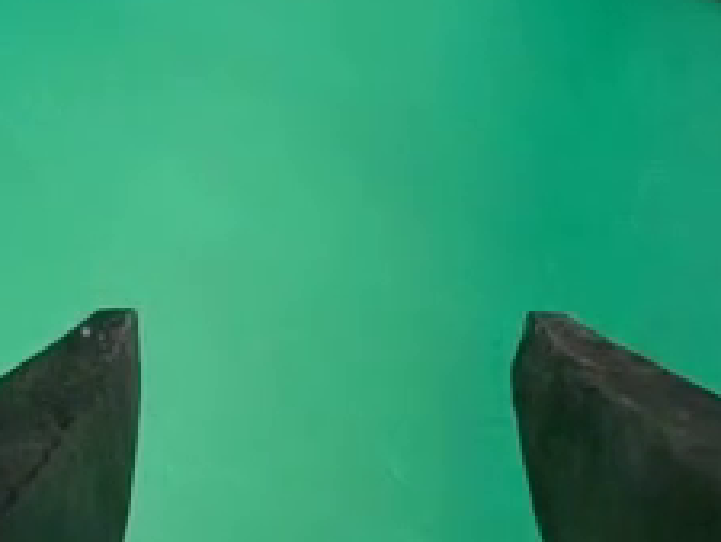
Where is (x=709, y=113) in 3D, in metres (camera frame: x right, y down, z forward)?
(0.198, -0.091, 0.614)

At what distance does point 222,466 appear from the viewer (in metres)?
0.403

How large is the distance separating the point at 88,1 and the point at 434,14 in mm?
197

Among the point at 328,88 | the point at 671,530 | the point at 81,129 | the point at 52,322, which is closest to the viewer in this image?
the point at 671,530

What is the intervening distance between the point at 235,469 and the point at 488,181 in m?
0.207

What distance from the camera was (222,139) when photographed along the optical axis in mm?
489

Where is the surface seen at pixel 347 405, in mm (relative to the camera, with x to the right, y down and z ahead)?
(-7, 55, 436)

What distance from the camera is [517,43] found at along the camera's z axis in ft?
1.956

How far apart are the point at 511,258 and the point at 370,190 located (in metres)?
0.074

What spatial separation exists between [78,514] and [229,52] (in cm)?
46.0

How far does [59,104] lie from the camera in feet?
1.540

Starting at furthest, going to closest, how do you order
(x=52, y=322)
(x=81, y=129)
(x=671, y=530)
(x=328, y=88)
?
(x=328, y=88) → (x=81, y=129) → (x=52, y=322) → (x=671, y=530)

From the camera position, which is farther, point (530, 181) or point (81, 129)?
point (530, 181)

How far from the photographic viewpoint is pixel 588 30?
2.047 feet

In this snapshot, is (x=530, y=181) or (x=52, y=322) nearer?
(x=52, y=322)

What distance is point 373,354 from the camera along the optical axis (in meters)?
0.454

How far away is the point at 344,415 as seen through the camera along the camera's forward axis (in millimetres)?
433

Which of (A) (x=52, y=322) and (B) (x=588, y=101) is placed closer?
(A) (x=52, y=322)

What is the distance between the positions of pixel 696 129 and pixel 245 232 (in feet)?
0.931

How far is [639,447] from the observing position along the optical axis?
8.3 cm

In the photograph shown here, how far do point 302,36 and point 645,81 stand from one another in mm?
206

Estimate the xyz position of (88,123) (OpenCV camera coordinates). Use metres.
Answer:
(-0.127, -0.069, 0.469)

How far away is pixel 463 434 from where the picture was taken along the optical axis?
447 mm
